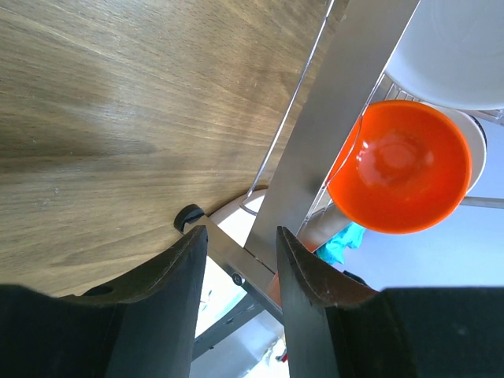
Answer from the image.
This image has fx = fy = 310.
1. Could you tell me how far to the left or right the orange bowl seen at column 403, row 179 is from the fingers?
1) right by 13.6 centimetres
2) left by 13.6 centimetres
1) right by 13.6 centimetres
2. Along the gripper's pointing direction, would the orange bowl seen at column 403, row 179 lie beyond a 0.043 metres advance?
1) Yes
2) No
1) Yes
